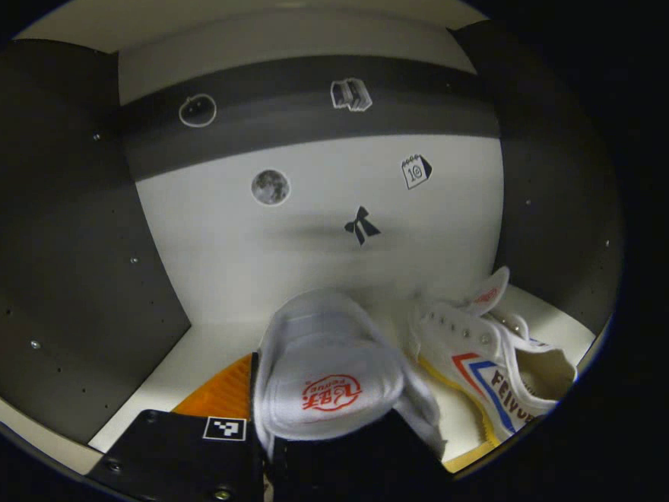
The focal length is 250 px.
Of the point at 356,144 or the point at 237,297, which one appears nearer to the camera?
the point at 356,144

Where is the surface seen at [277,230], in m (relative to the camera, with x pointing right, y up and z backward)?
(-0.059, 0.025, -0.244)

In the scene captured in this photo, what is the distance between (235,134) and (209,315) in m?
0.257

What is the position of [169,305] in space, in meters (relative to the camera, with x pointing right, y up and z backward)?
(-0.202, -0.081, -0.246)

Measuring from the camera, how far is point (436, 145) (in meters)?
0.233

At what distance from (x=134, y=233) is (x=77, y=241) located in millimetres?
87

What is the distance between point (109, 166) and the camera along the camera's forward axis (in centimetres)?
15.0

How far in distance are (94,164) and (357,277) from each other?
0.318 m

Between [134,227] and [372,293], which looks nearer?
[134,227]

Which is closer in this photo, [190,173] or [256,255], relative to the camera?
[190,173]

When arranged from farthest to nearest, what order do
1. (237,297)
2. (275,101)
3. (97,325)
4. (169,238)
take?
(237,297) > (169,238) > (275,101) > (97,325)

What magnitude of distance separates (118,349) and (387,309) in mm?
304

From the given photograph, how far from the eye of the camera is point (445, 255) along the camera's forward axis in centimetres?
29.7

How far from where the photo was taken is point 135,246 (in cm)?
19.6

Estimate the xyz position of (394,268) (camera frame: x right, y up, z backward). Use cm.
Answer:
(7.4, -2.3, -29.0)

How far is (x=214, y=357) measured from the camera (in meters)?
0.219

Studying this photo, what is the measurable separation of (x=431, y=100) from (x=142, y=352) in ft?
1.444

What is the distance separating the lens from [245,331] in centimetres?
27.5

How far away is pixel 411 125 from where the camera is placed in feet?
0.717

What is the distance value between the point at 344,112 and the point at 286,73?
7.2 centimetres

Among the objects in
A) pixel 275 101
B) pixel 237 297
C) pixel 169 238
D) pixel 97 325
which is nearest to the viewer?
pixel 97 325

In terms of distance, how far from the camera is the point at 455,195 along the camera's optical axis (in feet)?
0.860

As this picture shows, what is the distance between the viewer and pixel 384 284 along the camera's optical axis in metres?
0.298
